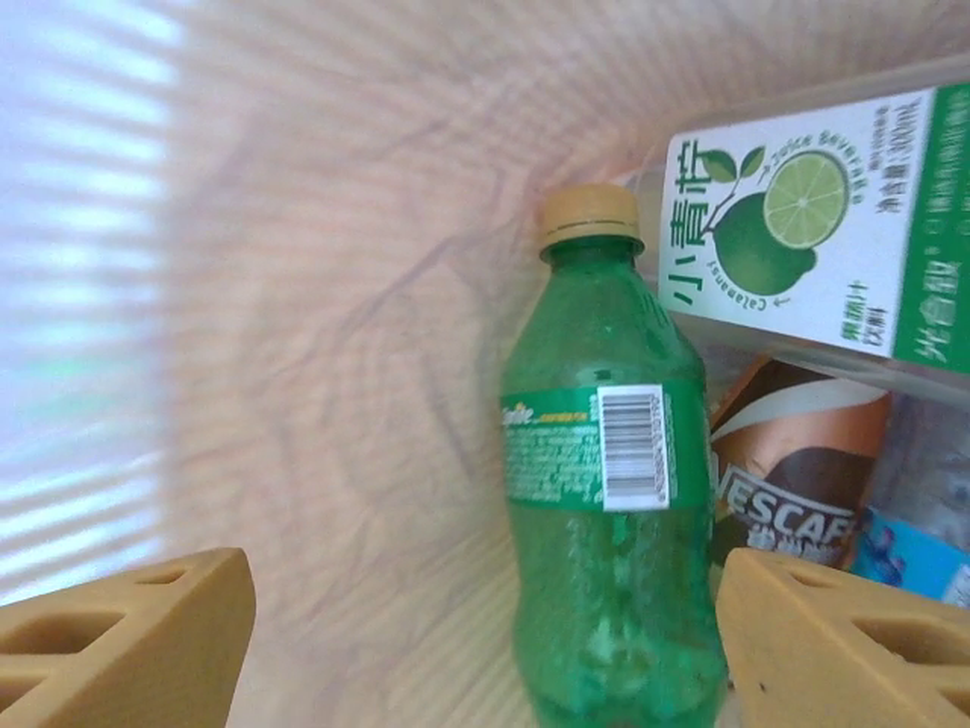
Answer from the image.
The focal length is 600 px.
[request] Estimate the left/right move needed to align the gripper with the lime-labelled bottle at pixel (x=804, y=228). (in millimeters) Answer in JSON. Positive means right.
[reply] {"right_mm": 75}
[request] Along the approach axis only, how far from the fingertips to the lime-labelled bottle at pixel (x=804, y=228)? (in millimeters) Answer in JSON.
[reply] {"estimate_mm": 73}
